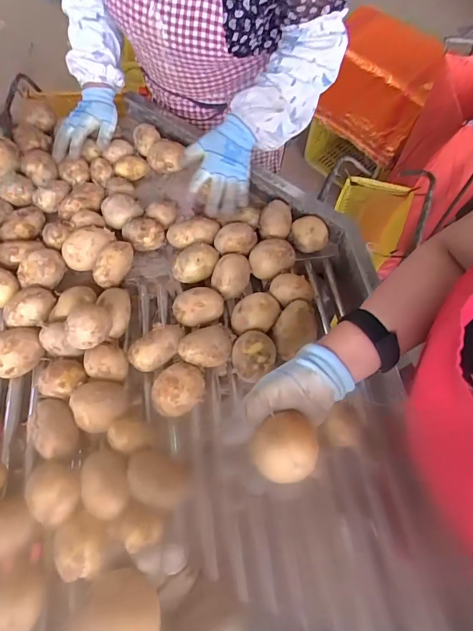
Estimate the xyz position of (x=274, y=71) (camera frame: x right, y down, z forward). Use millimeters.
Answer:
(63, -406, 668)

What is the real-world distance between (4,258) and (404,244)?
0.762 meters

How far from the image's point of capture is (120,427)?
1.631 ft

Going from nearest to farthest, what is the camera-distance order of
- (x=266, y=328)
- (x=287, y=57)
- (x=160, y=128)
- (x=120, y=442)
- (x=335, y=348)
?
(x=335, y=348)
(x=120, y=442)
(x=266, y=328)
(x=287, y=57)
(x=160, y=128)

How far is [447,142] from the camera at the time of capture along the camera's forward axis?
39.32 inches

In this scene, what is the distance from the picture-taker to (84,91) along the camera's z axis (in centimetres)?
75.2

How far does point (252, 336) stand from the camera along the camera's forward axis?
54.8 cm

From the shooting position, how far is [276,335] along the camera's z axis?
0.570 metres

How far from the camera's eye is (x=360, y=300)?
27.56 inches

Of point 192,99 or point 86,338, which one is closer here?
point 86,338

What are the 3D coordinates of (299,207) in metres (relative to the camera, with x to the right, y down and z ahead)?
(0.109, -0.188, 0.701)

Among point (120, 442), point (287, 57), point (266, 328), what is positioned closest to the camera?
point (120, 442)

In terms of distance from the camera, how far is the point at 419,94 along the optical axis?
1.289 metres

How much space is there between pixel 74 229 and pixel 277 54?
0.442m

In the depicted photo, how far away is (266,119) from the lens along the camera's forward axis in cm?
66.6

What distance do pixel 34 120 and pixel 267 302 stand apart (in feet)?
1.964

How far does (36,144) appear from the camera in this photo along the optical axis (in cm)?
75.0

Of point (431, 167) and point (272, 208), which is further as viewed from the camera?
point (431, 167)

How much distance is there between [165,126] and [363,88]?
89.1cm

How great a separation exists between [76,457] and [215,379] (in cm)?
21.0

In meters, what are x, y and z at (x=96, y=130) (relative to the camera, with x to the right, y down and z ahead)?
(-0.264, -0.348, 0.757)

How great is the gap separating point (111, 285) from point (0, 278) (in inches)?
6.15

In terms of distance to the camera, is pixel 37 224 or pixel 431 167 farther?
pixel 431 167
